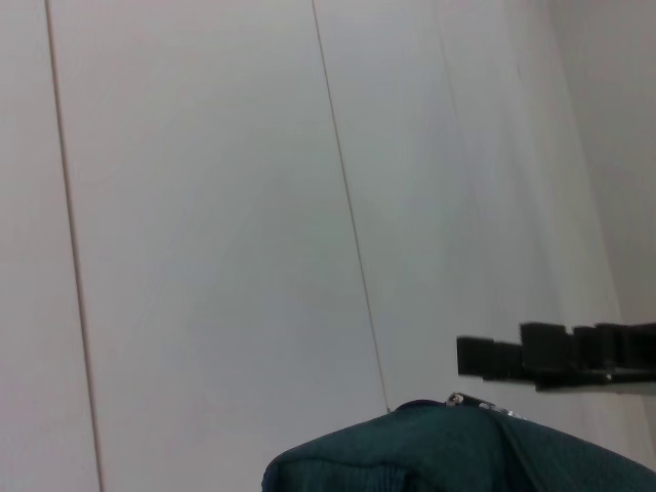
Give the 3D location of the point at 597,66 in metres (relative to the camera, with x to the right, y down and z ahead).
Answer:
(0.708, -0.470, 1.619)

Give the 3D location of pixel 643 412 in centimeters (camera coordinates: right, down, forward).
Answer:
(77.3, 39.4, 151.4)

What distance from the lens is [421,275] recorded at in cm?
86.0

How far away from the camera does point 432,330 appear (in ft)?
2.780

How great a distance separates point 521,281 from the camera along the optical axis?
3.654ft

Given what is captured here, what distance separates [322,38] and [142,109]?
32.4 cm

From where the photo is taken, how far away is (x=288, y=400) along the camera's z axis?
24.15 inches

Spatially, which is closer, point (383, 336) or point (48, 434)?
point (48, 434)

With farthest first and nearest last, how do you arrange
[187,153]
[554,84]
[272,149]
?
[554,84] > [272,149] > [187,153]

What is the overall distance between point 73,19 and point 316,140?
0.992ft

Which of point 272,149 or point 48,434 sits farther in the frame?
point 272,149

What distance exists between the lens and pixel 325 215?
723 millimetres

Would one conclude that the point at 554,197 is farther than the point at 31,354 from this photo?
Yes

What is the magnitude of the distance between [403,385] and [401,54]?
19.63 inches

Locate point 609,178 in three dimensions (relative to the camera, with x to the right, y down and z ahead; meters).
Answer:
(0.731, -0.178, 1.600)

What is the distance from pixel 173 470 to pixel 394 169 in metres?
0.511

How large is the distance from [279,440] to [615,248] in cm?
128.0

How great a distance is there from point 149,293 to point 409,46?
646 millimetres

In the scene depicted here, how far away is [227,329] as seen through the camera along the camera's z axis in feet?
1.879

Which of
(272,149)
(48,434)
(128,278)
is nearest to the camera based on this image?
(48,434)

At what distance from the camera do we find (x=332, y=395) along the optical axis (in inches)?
26.19

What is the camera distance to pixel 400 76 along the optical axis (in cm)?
93.4

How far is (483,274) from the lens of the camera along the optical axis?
1003mm
